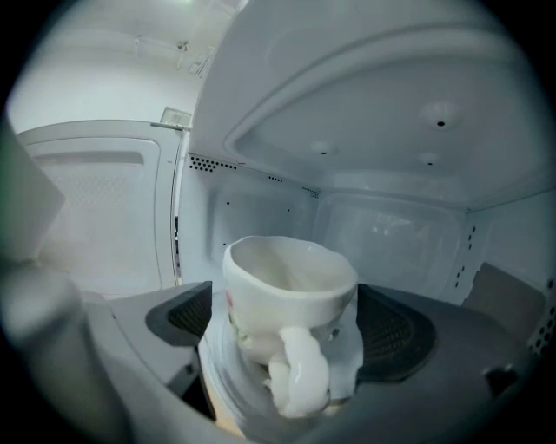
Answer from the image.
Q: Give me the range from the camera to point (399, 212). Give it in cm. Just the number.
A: 17.0
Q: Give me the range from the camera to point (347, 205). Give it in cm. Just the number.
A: 24.3
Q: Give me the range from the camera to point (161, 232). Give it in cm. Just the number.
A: 13.0
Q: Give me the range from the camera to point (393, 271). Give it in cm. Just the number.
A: 17.3
